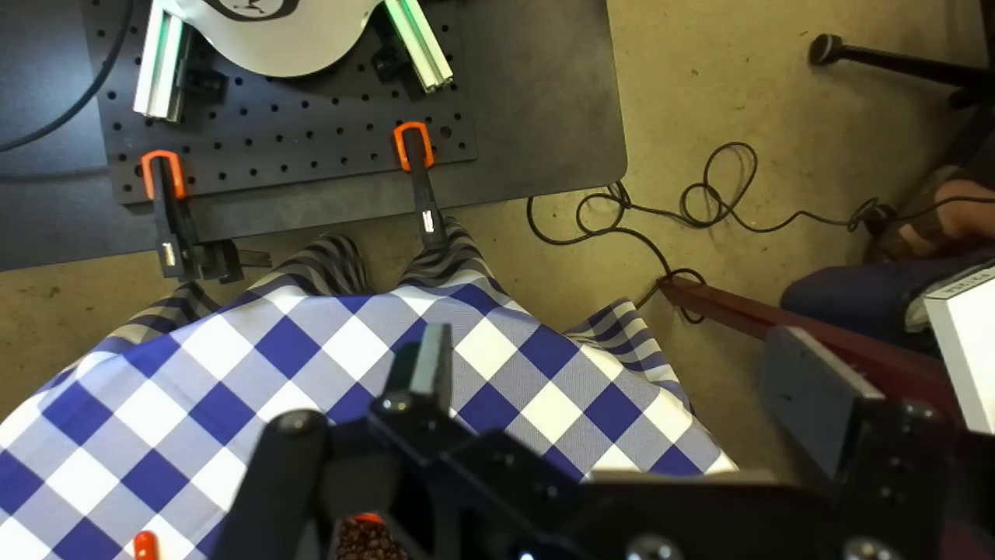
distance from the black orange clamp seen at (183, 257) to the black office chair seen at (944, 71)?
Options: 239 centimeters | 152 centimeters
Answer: 152 centimeters
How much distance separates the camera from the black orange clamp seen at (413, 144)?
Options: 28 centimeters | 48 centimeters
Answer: 48 centimeters
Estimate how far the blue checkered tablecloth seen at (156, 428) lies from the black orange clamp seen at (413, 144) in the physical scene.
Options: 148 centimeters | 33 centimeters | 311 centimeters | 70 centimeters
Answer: 33 centimeters
